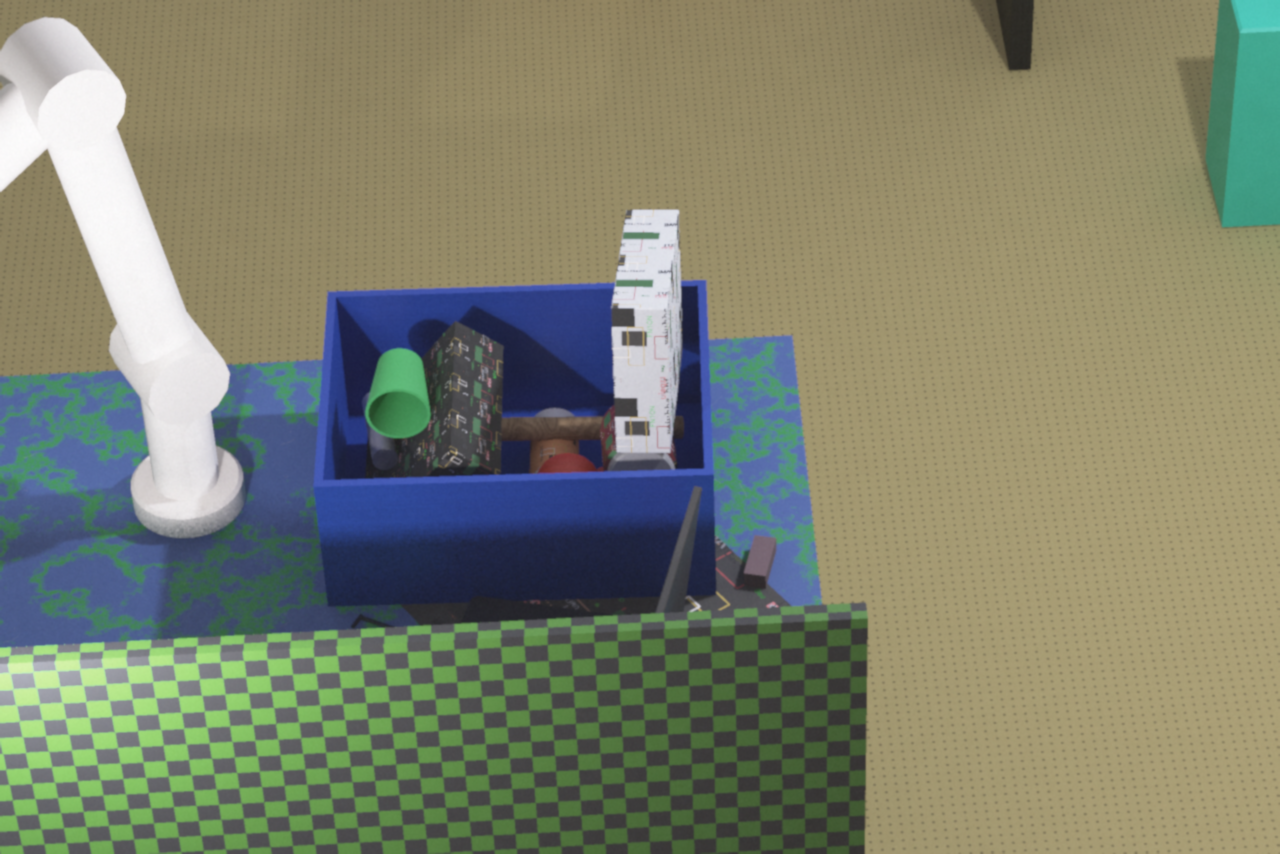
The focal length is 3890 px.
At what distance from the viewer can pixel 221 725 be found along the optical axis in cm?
351.3

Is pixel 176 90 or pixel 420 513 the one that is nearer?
pixel 420 513

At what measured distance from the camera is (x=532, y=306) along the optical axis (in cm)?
411.5

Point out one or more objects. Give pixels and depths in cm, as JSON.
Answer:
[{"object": "cup", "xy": [398, 395], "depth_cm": 404.7}]

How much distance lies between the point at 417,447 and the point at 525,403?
0.24m

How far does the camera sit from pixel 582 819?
3.62m

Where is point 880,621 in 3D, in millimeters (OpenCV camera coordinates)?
(301, 244, 4877)

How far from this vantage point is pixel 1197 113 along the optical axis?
561.3 centimetres

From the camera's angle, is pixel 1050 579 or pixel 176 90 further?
pixel 176 90

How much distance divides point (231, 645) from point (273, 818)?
22.3cm

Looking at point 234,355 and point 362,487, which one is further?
point 234,355

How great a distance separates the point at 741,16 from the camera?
5818 millimetres

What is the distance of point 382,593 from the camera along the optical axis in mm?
3991

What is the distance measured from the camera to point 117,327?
3990 mm

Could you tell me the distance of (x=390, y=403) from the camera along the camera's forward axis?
4.04 metres

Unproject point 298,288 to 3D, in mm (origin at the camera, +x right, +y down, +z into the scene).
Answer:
(-473, -192, 5386)

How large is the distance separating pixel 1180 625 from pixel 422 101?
4.869 feet

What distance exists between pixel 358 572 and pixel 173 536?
232 millimetres
